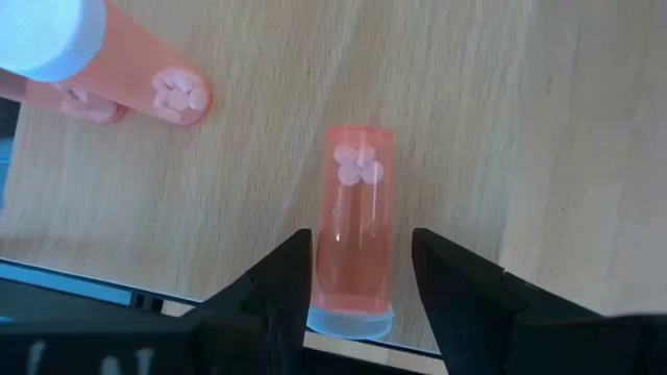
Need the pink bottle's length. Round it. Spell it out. seven centimetres
